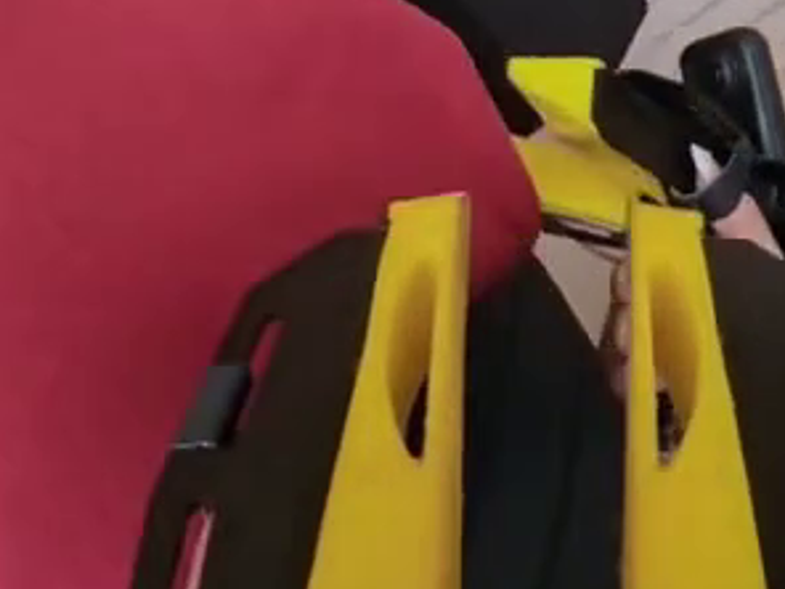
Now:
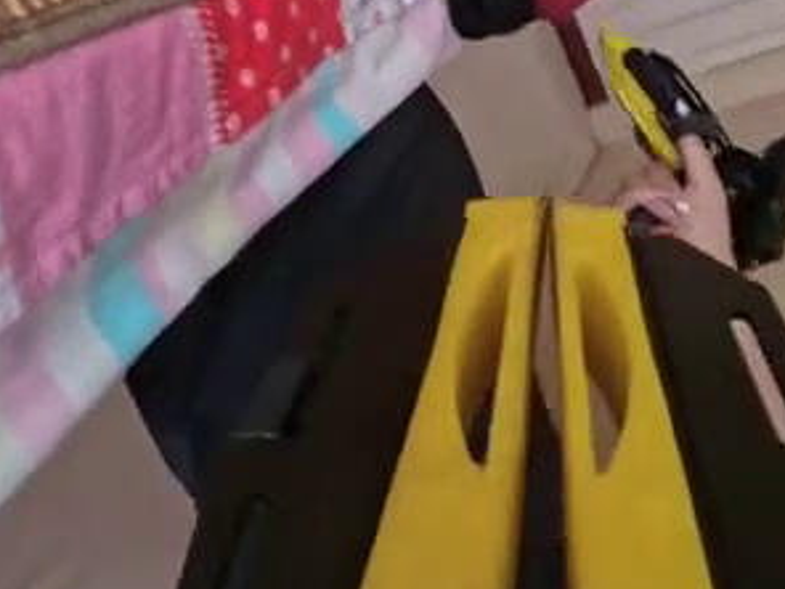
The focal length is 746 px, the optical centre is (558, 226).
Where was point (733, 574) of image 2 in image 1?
on the gripper
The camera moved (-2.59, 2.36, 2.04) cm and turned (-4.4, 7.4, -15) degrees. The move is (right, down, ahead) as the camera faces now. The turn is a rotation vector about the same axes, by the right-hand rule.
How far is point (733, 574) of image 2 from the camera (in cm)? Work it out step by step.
In image 1: it moves with the camera, so can't triangulate
Depth by eye ≈ 7.0 cm
